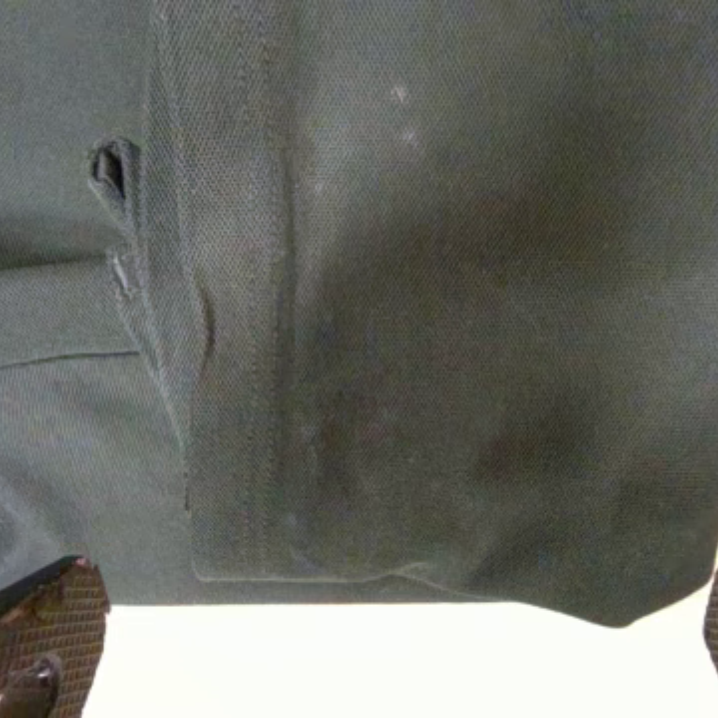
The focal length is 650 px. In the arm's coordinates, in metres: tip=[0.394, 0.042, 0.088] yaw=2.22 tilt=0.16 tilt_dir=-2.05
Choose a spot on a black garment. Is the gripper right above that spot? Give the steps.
Black garment: pixel (399, 397)
Where the gripper would land: (426, 405)
Gap right in the picture ≈ -0.007 m
Gap up in the picture ≈ 0.002 m
Picture right, in the arm's axes = (cos(yaw), sin(yaw)) = (cos(2.22), sin(2.22)) = (-0.605, 0.797)
Picture up, in the arm's axes = (-sin(yaw), cos(yaw)) = (-0.797, -0.605)
Move = gap right × picture right + gap up × picture up = -0.007 × (-0.605, 0.797) + 0.002 × (-0.797, -0.605) = (0.003, -0.007) m
New position = tip + move = (0.394, 0.042) + (0.003, -0.007) = (0.397, 0.035) m
Length of the move = √(0.003² + (-0.007)²) = 0.008 m
Lined up (within 0.02 m)? 0.008 < 0.02, so yes
